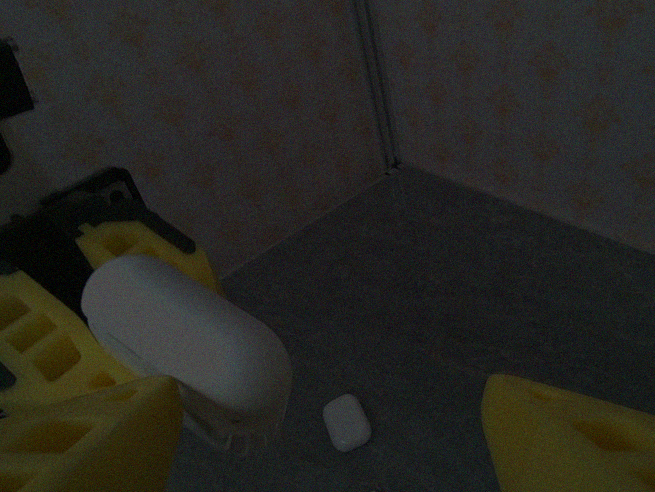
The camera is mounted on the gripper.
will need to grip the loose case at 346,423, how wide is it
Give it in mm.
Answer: About 46 mm
